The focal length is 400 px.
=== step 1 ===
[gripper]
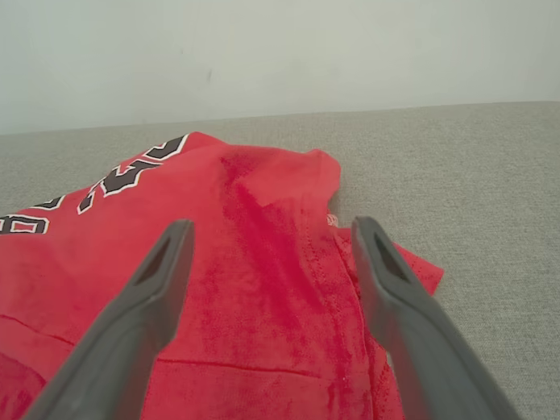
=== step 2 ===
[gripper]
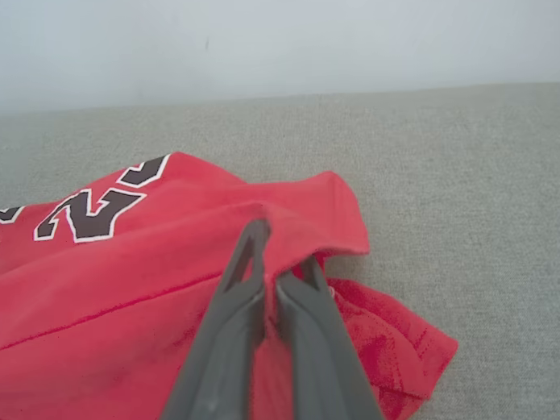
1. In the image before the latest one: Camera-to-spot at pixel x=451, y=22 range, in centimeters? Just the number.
52.9
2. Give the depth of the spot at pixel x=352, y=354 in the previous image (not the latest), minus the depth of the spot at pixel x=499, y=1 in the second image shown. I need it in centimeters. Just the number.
-27.3
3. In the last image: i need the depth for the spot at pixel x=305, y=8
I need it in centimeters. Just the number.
48.9
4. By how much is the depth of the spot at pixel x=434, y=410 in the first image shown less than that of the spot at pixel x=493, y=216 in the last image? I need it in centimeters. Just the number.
20.1
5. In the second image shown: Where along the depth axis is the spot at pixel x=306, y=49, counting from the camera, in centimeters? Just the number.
52.5
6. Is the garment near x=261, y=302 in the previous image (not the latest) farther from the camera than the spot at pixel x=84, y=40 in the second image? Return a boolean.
false
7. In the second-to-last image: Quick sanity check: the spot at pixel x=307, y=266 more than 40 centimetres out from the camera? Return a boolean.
false
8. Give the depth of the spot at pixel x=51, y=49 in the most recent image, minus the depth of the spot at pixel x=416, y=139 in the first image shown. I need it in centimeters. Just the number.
17.5
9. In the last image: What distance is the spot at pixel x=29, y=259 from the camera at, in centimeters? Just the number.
23.5
